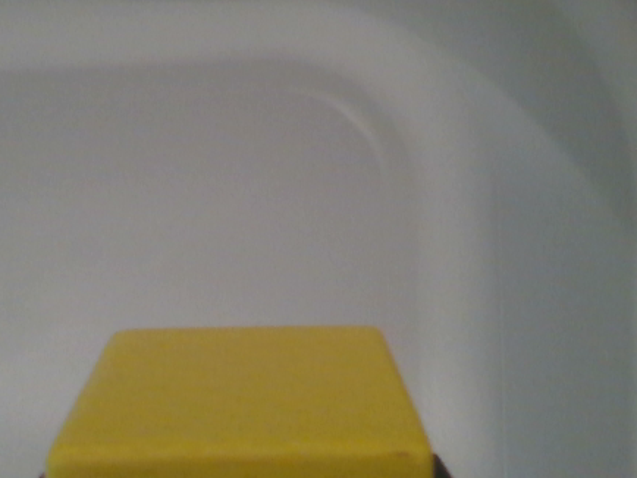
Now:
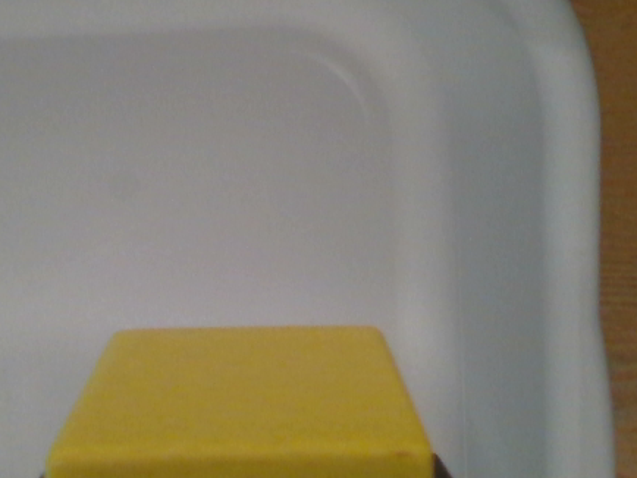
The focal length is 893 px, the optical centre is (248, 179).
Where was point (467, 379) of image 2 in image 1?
out of view
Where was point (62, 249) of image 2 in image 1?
[11, 326]
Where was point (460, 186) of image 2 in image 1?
[501, 256]
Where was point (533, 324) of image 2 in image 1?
[611, 463]
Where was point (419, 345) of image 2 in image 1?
[448, 445]
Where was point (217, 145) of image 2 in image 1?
[202, 201]
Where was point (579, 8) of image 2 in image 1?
out of view
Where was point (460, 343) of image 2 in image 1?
[500, 448]
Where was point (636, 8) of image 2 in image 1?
out of view
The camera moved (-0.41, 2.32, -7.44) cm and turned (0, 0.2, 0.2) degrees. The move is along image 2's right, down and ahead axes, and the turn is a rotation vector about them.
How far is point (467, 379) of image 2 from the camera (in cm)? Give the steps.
Match in image 1: out of view, so can't triangulate
Estimated depth ≈ 39.7 cm
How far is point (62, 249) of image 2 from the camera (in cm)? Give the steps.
Match in image 1: (11, 326)
Lens distortion: small
Without the rotation = (11, 326) rotated by (0, -0.2, -0.2) degrees = (8, 327)
Disparity in y = 327 − 249 = 78 px
Pixels from centre = 327 − 179 = 148 px
Depth = (focal length × move down − pixels from centre × move ahead) ÷ disparity = (893 × 2.32 − 148 × (-7.44)) ÷ 78 = (2071.76 − (-1101.12)) ÷ 78 = 3172.88 ÷ 78 = 40.7 cm
